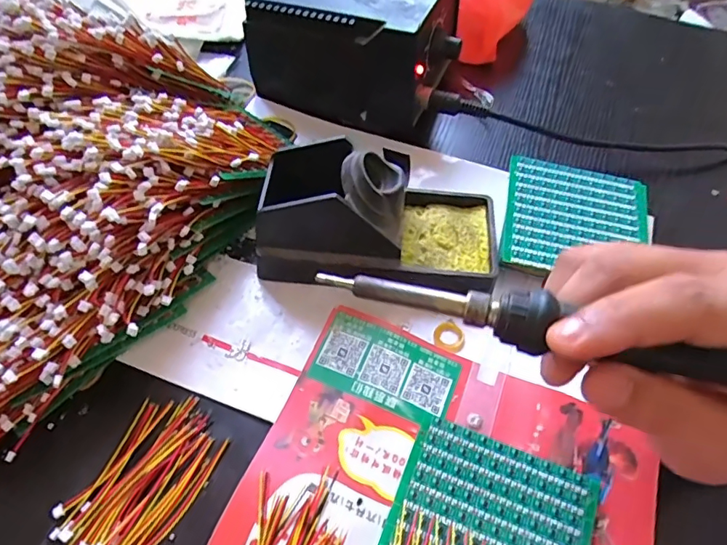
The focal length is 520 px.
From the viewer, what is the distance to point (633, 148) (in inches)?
16.03

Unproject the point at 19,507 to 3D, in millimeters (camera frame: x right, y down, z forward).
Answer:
(-170, 116, 255)

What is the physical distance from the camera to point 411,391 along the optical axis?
0.960 ft

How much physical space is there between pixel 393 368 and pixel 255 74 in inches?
10.60

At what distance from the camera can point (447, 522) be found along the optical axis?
0.25 metres

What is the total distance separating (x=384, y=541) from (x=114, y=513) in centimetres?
13.1

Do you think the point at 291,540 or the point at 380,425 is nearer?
the point at 291,540

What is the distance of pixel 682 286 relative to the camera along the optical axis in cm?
16.4

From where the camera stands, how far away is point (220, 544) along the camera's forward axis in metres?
0.25

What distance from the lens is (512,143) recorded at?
43.3 centimetres

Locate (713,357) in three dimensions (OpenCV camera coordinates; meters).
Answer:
(0.116, 0.028, 0.171)

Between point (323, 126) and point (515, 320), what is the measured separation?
0.29 metres

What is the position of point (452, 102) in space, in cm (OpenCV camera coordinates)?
(6.7, -12.8, 38.9)

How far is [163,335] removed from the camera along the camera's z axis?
31.0 centimetres

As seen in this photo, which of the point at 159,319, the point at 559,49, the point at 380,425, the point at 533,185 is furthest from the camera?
the point at 559,49

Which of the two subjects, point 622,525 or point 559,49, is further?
point 559,49

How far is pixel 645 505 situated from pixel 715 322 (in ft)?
0.45

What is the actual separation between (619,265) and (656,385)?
0.04 metres

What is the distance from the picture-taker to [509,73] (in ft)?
1.57

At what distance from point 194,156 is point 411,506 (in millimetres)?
222

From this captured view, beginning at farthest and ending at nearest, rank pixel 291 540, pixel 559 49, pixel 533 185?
pixel 559 49, pixel 533 185, pixel 291 540

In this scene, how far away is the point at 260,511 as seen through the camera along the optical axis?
0.818 ft

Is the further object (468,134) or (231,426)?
(468,134)
